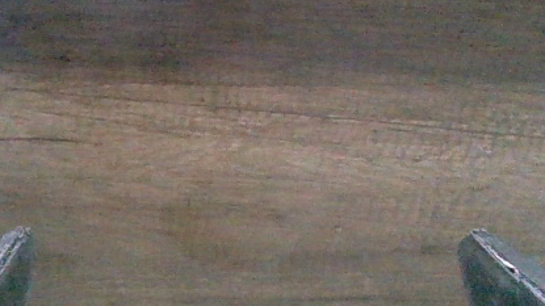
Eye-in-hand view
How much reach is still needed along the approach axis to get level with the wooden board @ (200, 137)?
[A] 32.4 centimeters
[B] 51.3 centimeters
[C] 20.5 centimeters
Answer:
C
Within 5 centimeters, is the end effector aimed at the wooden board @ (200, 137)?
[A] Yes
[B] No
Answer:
B
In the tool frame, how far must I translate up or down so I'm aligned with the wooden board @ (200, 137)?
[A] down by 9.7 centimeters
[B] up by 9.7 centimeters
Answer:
A
